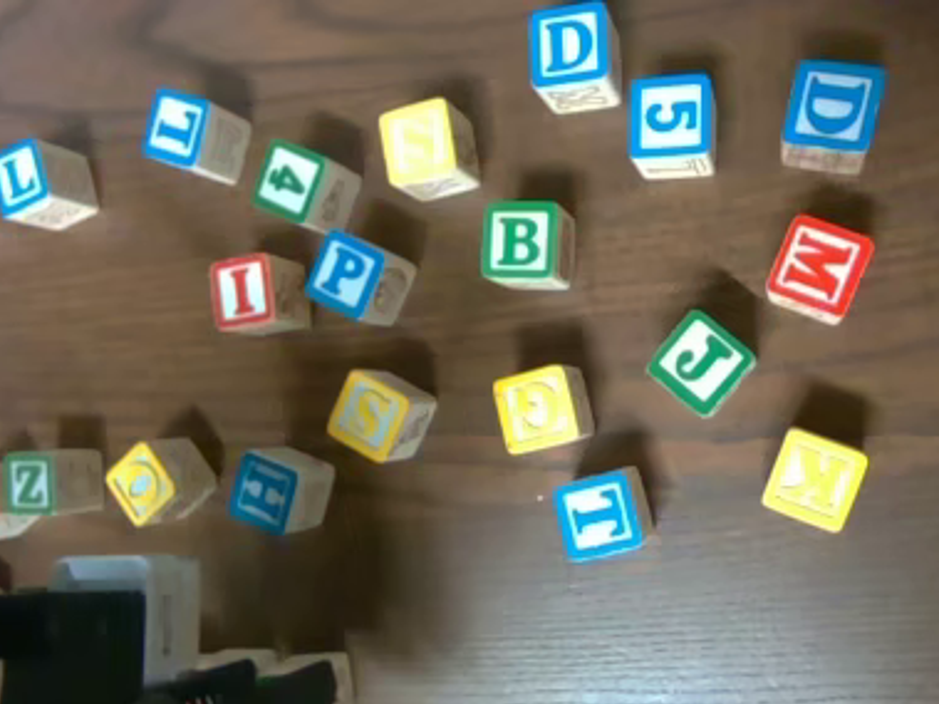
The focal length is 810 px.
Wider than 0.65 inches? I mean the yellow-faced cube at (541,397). Yes
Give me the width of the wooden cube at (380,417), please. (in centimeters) 3.9 centimeters
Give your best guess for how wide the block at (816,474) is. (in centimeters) 3.0 centimeters
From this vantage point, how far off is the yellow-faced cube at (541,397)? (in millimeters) 316 millimeters
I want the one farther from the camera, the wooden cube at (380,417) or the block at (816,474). The wooden cube
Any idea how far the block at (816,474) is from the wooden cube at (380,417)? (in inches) 6.9 inches
